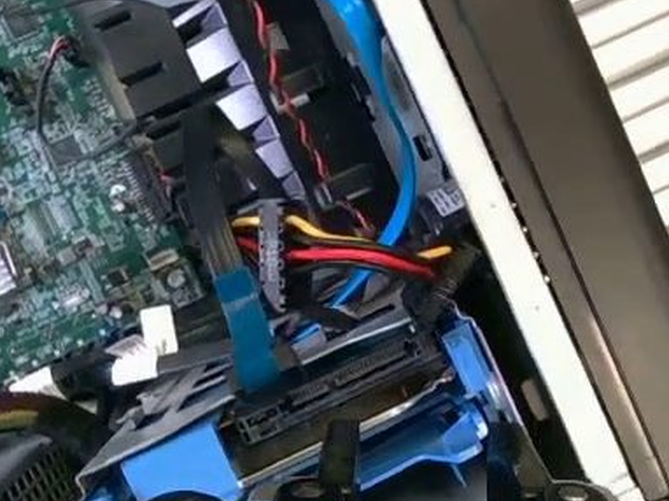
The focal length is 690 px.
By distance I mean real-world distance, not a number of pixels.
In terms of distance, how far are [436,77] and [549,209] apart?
1.69 inches

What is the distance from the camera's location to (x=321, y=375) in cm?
19.5

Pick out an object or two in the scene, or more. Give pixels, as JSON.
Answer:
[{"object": "blue data cable", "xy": [366, 49]}, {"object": "disk", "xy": [401, 430]}]

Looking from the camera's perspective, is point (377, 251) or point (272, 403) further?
point (272, 403)

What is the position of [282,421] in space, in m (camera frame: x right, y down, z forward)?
(-0.014, 0.047, 0.191)

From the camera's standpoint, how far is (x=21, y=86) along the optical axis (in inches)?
12.42

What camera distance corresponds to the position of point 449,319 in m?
0.193

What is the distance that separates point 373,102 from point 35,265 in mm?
182

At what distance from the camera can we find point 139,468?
0.186 meters

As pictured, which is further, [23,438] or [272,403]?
[23,438]

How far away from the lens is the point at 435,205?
203 millimetres

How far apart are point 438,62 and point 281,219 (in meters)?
0.058

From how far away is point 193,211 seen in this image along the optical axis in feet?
0.506

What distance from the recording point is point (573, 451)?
0.175 m

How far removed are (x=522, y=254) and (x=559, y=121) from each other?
34 millimetres

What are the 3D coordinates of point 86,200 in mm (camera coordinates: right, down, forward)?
(-112, -23, 319)

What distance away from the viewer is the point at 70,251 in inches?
12.52

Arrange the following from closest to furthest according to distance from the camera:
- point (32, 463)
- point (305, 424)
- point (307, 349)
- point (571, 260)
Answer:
point (571, 260), point (305, 424), point (307, 349), point (32, 463)
